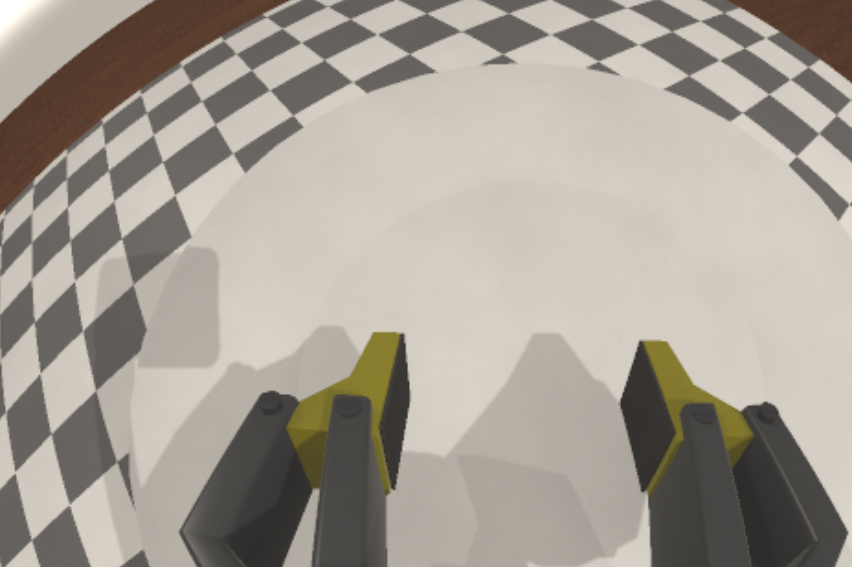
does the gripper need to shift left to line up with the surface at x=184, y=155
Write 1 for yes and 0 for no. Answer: 1
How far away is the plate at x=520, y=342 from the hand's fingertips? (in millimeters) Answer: 26 millimeters
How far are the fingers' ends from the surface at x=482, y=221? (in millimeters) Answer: 62 millimeters
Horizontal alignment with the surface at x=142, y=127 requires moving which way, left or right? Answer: left
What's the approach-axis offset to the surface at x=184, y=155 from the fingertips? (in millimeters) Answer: 114 millimeters
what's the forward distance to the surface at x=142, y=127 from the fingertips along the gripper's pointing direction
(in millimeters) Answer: 145 millimeters
